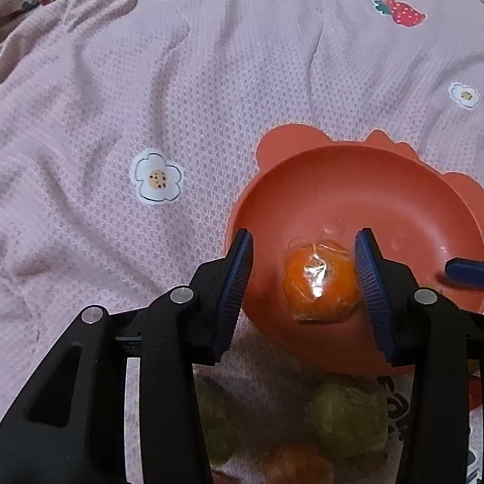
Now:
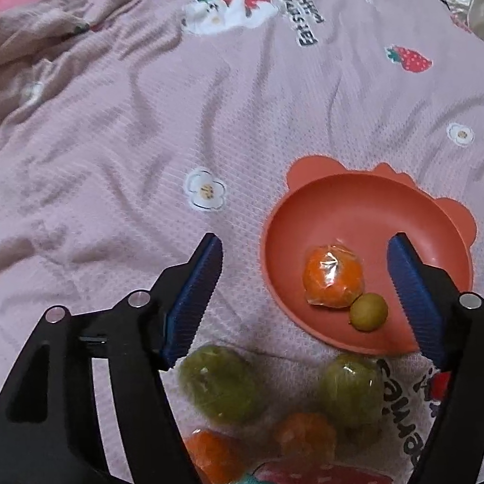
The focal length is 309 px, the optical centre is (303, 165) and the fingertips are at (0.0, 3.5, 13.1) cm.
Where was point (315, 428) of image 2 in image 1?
[308, 463]
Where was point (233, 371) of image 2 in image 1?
[202, 409]
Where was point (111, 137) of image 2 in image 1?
[50, 121]
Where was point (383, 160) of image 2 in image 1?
[377, 127]
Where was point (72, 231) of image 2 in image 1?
[11, 240]
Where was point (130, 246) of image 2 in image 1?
[68, 256]
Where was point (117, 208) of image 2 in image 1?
[51, 210]
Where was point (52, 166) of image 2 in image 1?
out of view
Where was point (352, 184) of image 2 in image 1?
[340, 160]
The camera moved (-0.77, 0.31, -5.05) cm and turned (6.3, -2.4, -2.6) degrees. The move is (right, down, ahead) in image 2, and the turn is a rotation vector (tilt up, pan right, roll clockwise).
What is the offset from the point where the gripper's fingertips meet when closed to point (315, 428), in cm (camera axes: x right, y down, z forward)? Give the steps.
In image 1: (308, 463)
Lens distortion: too large to triangulate
Depth ≈ 13.1 cm
Right of the camera ≈ 0.7 cm
Down from the camera ≈ 15.4 cm
From the fingertips = (right, down, depth) - fingertips = (0.7, 15.4, 13.1) - (0.0, 3.5, 13.1) = (0.7, 11.9, 0.0) cm
Would the fingertips close on that exact spot? no
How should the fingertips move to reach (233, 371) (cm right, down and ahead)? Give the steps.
In image 1: (202, 409)
Lens distortion: too large to triangulate
Depth ≈ 14.0 cm
Right of the camera ≈ -3.9 cm
Down from the camera ≈ 11.4 cm
From the fingertips = (right, down, depth) - fingertips = (-3.9, 11.4, 14.0) - (0.0, 3.5, 13.1) = (-3.9, 7.9, 0.9) cm
Would the fingertips close on that exact spot? no
